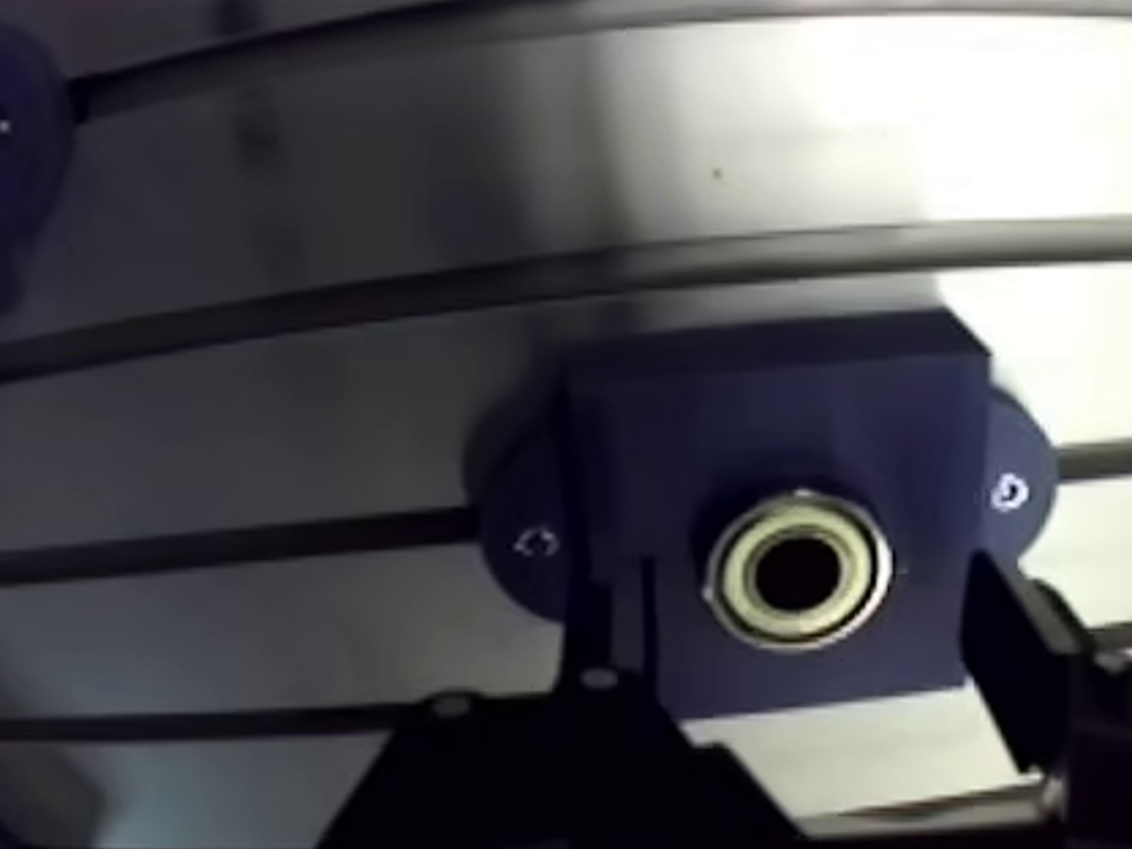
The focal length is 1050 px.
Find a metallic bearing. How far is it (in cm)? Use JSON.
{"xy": [798, 559], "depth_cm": 18.9}
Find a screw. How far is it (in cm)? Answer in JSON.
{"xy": [540, 542], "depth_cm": 20.8}
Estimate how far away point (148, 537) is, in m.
0.222
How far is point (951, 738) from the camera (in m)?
0.248
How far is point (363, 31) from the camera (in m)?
0.174
